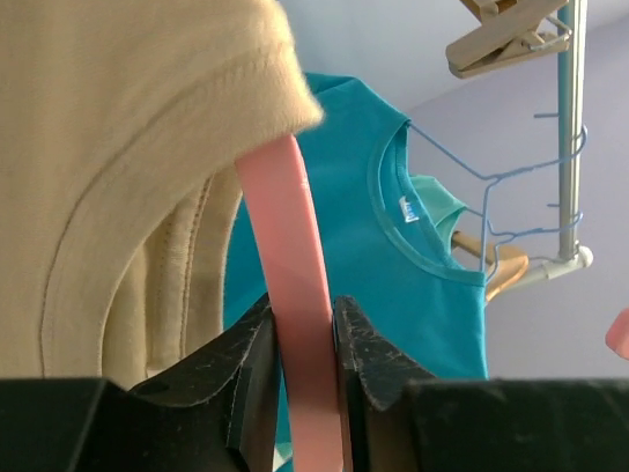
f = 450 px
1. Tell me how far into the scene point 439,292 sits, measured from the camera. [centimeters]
About 41.6 cm
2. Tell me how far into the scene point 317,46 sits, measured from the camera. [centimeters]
About 71.6 cm
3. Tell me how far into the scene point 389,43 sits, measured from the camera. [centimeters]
About 74.8 cm
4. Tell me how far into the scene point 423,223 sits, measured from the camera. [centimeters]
About 45.9 cm
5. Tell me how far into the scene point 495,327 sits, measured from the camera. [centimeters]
About 70.6 cm
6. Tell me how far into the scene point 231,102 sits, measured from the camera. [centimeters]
About 9.4 cm
